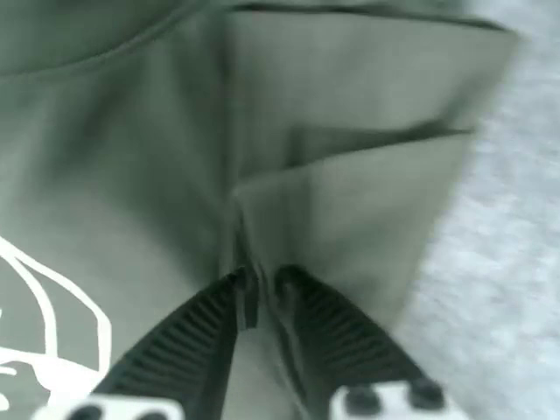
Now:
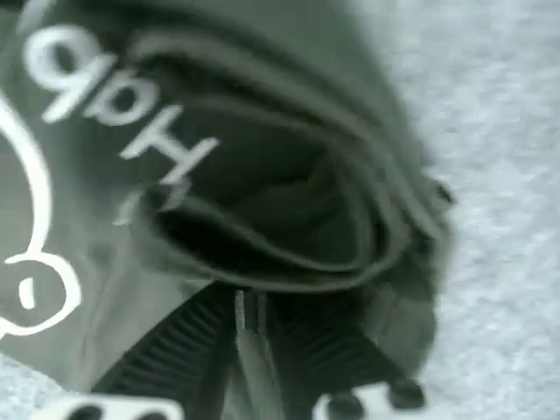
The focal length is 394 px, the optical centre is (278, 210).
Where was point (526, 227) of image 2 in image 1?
[518, 258]
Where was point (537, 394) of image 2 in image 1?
out of view
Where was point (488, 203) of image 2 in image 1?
[465, 248]
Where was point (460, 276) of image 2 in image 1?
[472, 321]
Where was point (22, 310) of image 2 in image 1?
out of view
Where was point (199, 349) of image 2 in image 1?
on the gripper
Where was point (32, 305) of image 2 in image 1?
out of view
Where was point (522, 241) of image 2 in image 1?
[521, 271]
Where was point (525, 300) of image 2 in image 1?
[556, 326]
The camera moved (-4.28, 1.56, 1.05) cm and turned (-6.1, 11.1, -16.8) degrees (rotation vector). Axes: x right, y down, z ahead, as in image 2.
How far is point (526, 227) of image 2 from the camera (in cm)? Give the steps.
Match in image 1: (518, 258)
Lens distortion: small
With the camera's turn undone = (518, 258) rotated by (6.1, -11.1, 16.8) degrees = (406, 264)
Disparity in x = 406 − 526 = -120 px
Pixels from centre = 406 − 278 = 128 px
Depth = (focal length × move right − pixels from centre × move ahead) / disparity = (394 × (-4.28) − 128 × 1.05) / (-120) = (-1686.32 − 134.4) / (-120) = -1820.72 / (-120) = 15.2 cm
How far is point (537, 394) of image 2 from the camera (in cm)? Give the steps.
Match in image 1: out of view, so can't triangulate
Depth ≈ 20.0 cm
